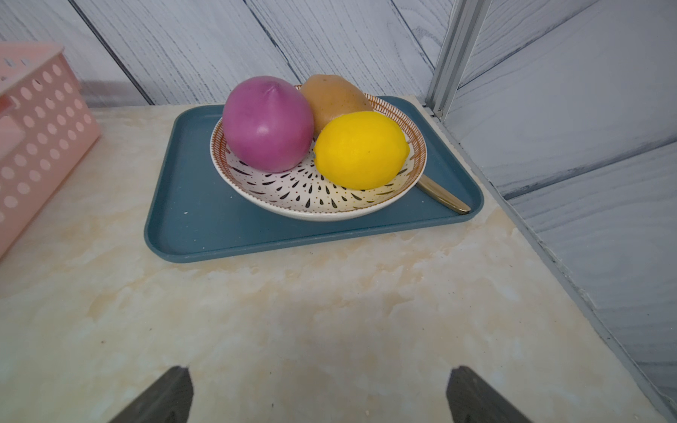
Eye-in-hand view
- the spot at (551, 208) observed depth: 0.288 m
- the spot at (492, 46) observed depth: 0.346 m
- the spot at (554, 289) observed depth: 0.209 m
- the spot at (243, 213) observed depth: 0.217 m
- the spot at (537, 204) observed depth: 0.301 m
